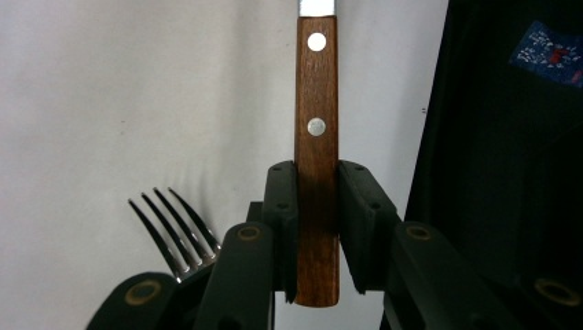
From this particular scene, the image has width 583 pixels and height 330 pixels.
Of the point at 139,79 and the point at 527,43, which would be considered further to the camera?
the point at 527,43

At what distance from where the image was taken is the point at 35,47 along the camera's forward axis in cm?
13.0

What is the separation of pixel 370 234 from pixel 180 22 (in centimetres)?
13.1

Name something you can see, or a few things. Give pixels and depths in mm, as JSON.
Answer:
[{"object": "knife", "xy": [316, 158], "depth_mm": 88}, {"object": "fork", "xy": [175, 230], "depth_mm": 137}]

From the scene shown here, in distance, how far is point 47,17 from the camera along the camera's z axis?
5.17 inches

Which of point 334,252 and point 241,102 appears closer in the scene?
point 334,252

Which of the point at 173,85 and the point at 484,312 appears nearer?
the point at 484,312

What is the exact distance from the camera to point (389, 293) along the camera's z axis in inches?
2.65

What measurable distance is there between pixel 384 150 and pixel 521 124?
0.348 ft

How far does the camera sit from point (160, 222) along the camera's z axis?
136 millimetres

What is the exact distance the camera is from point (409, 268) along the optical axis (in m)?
0.06

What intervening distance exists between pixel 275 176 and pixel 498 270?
18.5cm

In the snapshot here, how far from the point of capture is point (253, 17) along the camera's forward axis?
14.6 centimetres

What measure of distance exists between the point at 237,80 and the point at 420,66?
0.10m

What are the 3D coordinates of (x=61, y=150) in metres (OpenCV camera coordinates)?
(-0.101, -0.007, 0.130)

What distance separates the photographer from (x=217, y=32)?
14.3 cm

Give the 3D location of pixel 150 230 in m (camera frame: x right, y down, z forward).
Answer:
(-0.064, 0.029, 0.135)

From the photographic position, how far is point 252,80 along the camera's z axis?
14.5cm
